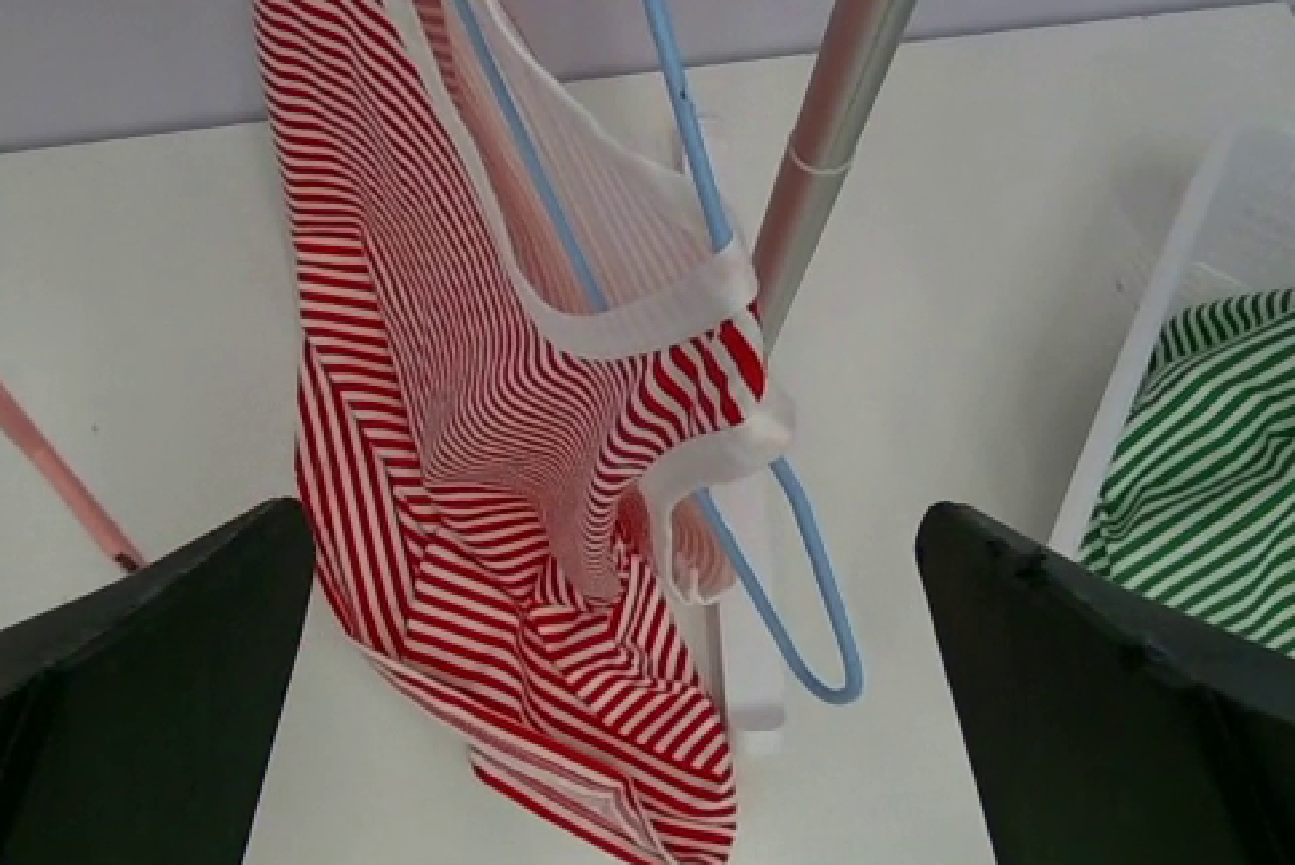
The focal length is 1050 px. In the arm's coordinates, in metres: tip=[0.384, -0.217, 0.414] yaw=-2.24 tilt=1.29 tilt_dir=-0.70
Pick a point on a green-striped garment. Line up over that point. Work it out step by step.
Green-striped garment: pixel (1250, 512)
Going straight down, the gripper lands at: (543, 767)
Error right in the picture ~ 0.318 m
Error up in the picture ~ 0.109 m
Picture right, in the arm's axes = (cos(yaw), sin(yaw)) = (cos(-2.24), sin(-2.24)) = (-0.620, -0.784)
Picture up, in the arm's axes = (-sin(yaw), cos(yaw)) = (0.784, -0.620)
Move = error right * picture right + error up * picture up = 0.318 * (-0.620, -0.784) + 0.109 * (0.784, -0.620) = (-0.112, -0.317) m
Goal = tip + move = (0.384, -0.217) + (-0.112, -0.317) = (0.272, -0.534) m
Distance to move = sqrt((-0.112)**2 + (-0.317)**2) = 0.336 m
Lined up before moving (within 0.02 m)? 0.336 >= 0.02, so no
